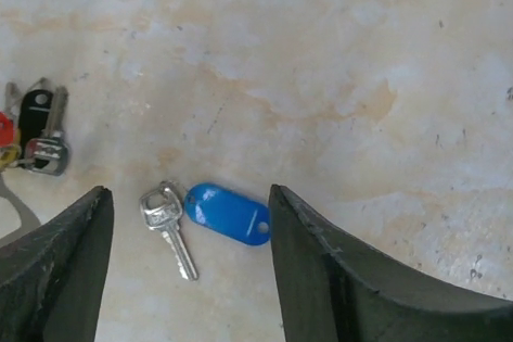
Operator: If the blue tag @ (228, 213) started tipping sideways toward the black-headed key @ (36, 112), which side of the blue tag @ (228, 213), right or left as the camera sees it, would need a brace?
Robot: Left
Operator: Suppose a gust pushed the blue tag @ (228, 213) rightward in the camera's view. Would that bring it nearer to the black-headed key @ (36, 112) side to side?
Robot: No
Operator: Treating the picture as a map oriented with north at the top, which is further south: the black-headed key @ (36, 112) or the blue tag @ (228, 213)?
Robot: The blue tag
